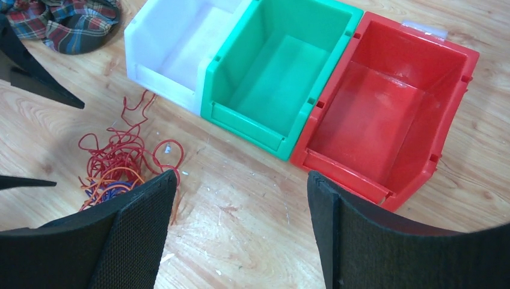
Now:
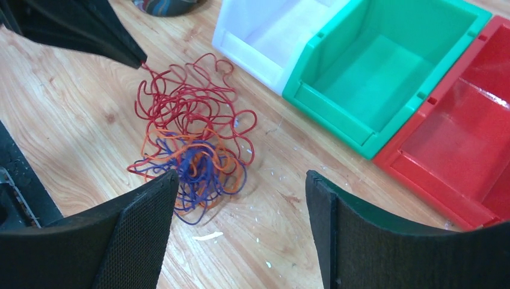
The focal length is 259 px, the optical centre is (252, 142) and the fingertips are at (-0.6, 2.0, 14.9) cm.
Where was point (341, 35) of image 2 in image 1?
[242, 50]
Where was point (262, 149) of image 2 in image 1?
[196, 168]
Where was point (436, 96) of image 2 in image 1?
[322, 99]
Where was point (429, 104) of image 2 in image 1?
[318, 108]
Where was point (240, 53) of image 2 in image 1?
[156, 84]
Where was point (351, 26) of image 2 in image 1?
[252, 36]
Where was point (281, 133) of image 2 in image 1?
[211, 149]
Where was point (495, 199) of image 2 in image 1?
[395, 173]
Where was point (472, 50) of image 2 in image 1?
[349, 49]
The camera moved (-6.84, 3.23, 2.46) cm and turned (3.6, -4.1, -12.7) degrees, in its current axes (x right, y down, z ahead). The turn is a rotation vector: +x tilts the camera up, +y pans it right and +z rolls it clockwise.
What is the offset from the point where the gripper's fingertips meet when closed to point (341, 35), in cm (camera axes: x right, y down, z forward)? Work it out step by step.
In image 1: (242, 50)
Lens distortion: small
Corrected for the turn = (242, 50) rotated by (-3.6, 4.1, 12.7) degrees = (279, 70)
Shift in x = 279 - 341 = -62 px
Pixels from centre = 279 - 252 = 27 px
Depth = (focal length * move right - pixels from centre * move ahead) / shift = (259 * (-6.84) - 27 * 2.46) / (-62) = (-1771.56 - 66.42) / (-62) = -1837.98 / (-62) = 29.6 cm
Right of the camera = (x - centre x) * depth / focal length = (341 - 252) * 29.6 / 259 = 10.2 cm
Down from the camera = (y - centre y) * depth / focal length = (35 - 142) * 29.6 / 259 = -12.2 cm
From the fingertips = (right, down, depth) - fingertips = (10.2, -12.2, 29.6) - (-0.6, 2.0, 14.9) = (10.8, -14.2, 14.7) cm
If I closed now, would that point be between the fingertips? no
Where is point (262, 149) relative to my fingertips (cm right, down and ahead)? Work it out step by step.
In image 1: (196, 168)
Lens distortion: small
Corrected for the turn = (196, 168) rotated by (-3.6, 4.1, 12.7) degrees = (209, 173)
Shift in x = 209 - 262 = -53 px
Pixels from centre = 209 - 252 = -43 px
Depth = (focal length * move right - pixels from centre * move ahead) / shift = (259 * (-6.84) - (-43) * 2.46) / (-53) = (-1771.56 - (-105.78)) / (-53) = -1665.78 / (-53) = 31.4 cm
Right of the camera = (x - centre x) * depth / focal length = (262 - 252) * 31.4 / 259 = 1.2 cm
Down from the camera = (y - centre y) * depth / focal length = (149 - 142) * 31.4 / 259 = 0.8 cm
From the fingertips = (right, down, depth) - fingertips = (1.2, 0.8, 31.4) - (-0.6, 2.0, 14.9) = (1.8, -1.2, 16.5) cm
If I closed now, would that point be between the fingertips? no
